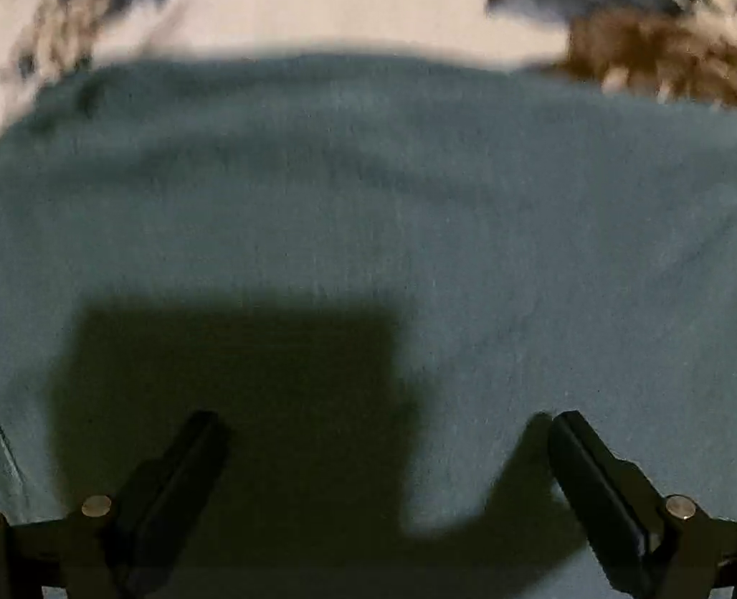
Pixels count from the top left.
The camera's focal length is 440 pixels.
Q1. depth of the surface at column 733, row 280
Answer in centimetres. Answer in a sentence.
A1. In camera coordinates, the surface at column 733, row 280 has a depth of 12.3 cm.

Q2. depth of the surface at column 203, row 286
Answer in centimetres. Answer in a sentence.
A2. In camera coordinates, the surface at column 203, row 286 has a depth of 12.8 cm.

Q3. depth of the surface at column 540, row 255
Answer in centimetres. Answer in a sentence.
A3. In camera coordinates, the surface at column 540, row 255 has a depth of 12.7 cm.

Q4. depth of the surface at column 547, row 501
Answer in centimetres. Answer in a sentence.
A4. In camera coordinates, the surface at column 547, row 501 has a depth of 11.4 cm.

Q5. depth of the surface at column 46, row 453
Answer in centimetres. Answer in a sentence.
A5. In camera coordinates, the surface at column 46, row 453 has a depth of 12.2 cm.

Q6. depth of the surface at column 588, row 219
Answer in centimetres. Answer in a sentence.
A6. In camera coordinates, the surface at column 588, row 219 has a depth of 12.8 cm.

